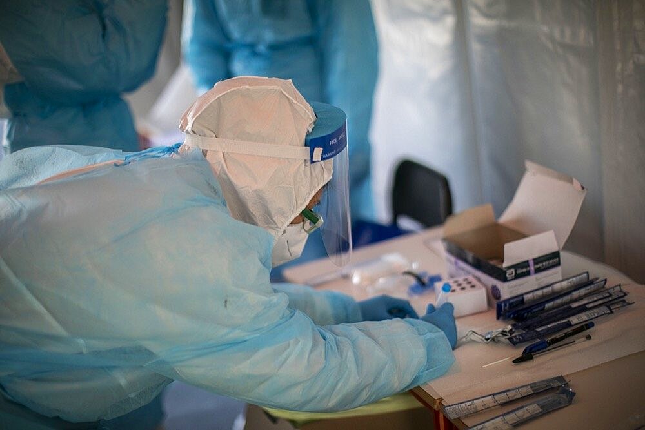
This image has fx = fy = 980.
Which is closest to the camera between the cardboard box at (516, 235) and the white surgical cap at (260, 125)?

the white surgical cap

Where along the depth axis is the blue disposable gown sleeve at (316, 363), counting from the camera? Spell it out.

five feet

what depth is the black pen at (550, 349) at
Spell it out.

five feet

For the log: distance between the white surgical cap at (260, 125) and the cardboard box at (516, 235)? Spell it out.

two feet

